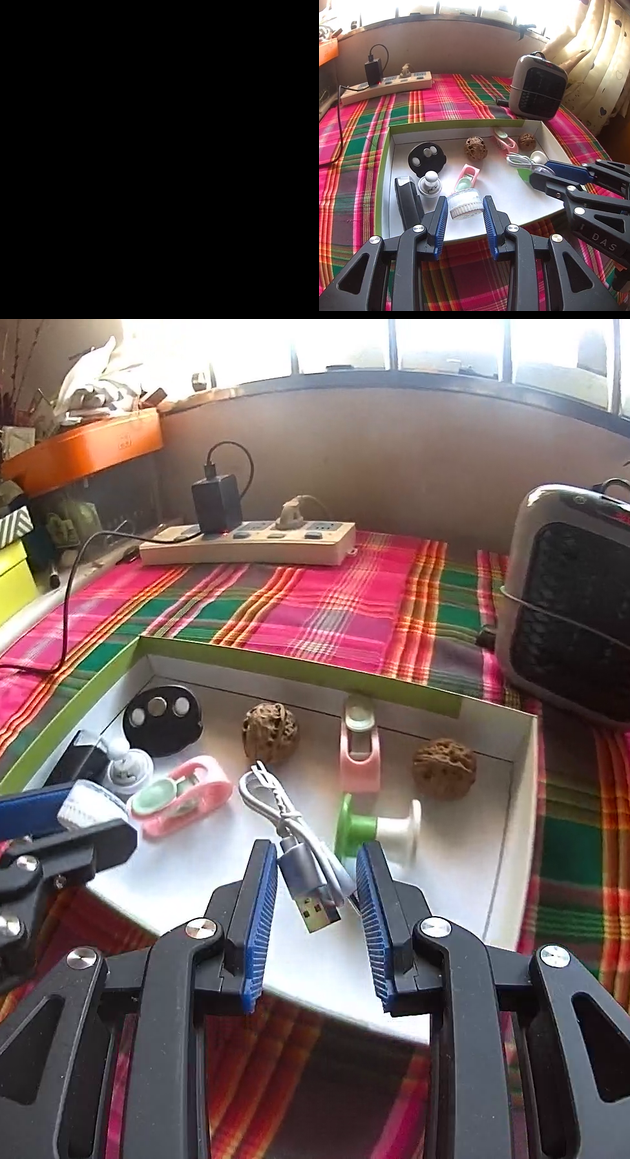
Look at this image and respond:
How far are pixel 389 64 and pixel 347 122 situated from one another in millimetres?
299

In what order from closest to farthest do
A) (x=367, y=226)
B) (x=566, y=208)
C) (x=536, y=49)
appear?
(x=566, y=208), (x=367, y=226), (x=536, y=49)

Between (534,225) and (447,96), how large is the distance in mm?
295

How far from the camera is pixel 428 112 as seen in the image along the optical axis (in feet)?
0.84

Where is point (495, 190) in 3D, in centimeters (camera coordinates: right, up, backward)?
(2.5, -4.2, -17.1)

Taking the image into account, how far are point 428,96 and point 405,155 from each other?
0.17 meters

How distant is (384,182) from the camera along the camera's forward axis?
0.13 m

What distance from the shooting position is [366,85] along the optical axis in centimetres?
28.0

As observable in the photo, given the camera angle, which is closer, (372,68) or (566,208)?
(566,208)

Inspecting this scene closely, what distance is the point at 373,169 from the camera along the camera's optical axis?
0.529ft

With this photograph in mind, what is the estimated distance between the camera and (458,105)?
0.949 ft

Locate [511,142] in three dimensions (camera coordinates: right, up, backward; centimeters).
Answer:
(5.2, 1.8, -20.5)

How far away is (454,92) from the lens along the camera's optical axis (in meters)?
0.33

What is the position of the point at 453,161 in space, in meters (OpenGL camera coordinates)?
(-0.027, -0.008, -0.188)

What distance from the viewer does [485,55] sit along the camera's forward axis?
444 millimetres

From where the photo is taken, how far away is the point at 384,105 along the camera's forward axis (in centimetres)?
26.5

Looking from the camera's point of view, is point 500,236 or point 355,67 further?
point 355,67

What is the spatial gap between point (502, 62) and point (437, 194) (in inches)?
21.05

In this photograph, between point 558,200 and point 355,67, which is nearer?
point 558,200

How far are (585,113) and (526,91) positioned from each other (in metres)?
0.62

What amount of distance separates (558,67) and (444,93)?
26.0cm

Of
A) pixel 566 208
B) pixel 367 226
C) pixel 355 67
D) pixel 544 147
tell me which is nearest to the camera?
pixel 566 208

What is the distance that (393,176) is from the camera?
0.16 meters
